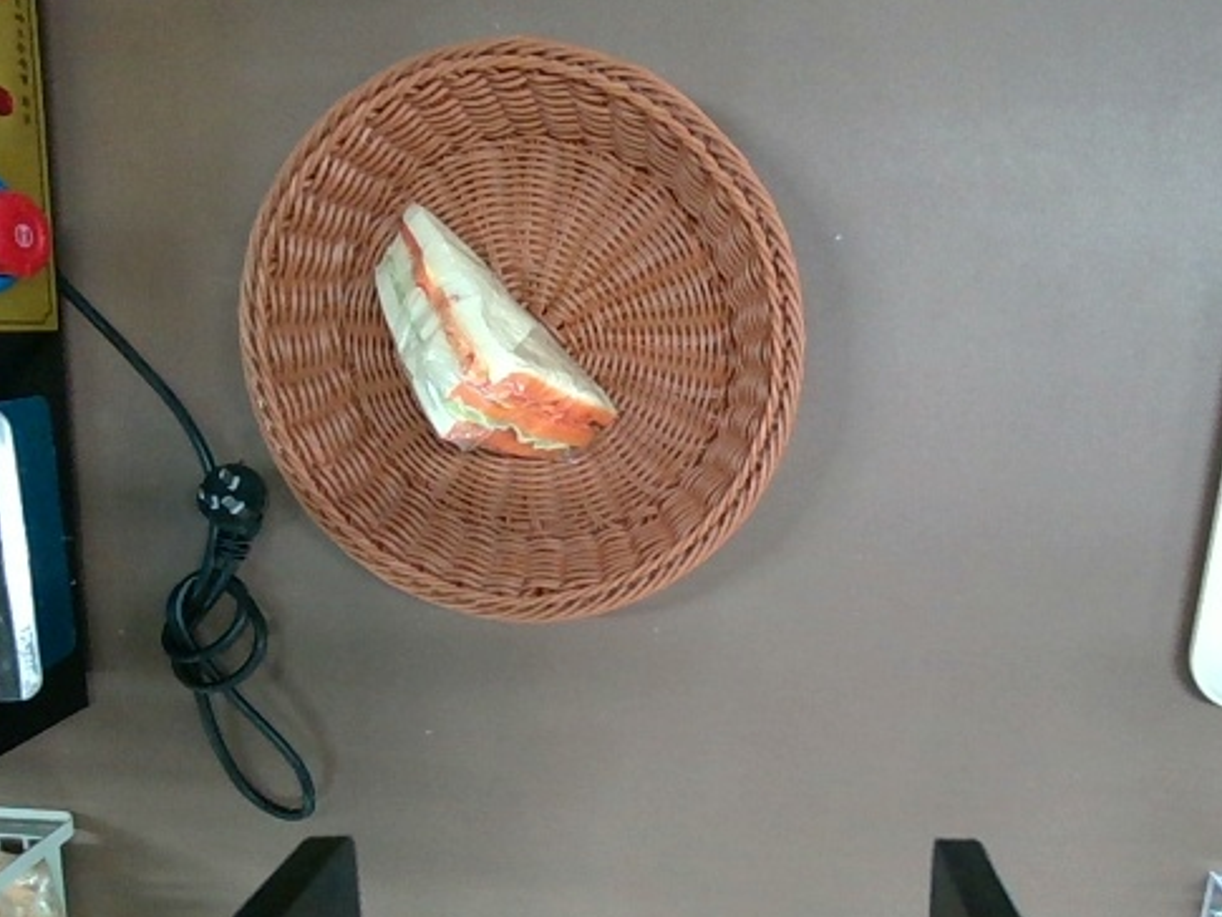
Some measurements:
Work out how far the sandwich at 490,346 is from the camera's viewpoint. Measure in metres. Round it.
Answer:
0.43 metres
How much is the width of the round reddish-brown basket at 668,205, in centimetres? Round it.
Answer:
29 centimetres
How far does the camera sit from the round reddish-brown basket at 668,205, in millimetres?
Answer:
519 millimetres
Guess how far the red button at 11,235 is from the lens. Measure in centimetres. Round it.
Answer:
48 centimetres
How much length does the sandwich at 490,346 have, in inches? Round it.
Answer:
5 inches
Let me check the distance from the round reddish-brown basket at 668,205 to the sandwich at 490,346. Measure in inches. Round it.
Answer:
6 inches
